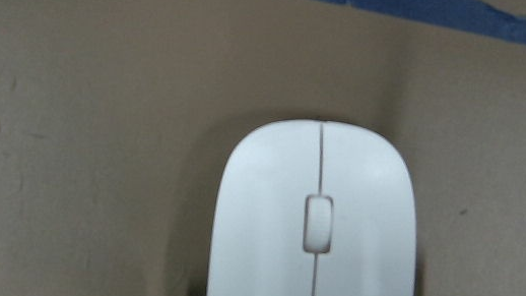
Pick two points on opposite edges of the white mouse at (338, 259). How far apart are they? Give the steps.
Actual span ≈ 5.9 cm
Endpoints: (212, 253), (415, 264)
Apparent span = √((415 − 212)² + (264 − 253)²) = 203 px
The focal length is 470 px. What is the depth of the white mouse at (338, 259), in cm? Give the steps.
Distance from the camera = focal length × actual span / apparent span = 470 × 5.9 / 203 = 13.7 cm
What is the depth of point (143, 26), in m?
0.141
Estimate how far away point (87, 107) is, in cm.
14.5
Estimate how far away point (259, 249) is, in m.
0.134
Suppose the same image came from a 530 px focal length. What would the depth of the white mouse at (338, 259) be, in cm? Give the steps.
Distance from the camera = focal length × actual span / apparent span = 530 × 5.9 / 203 = 15.4 cm
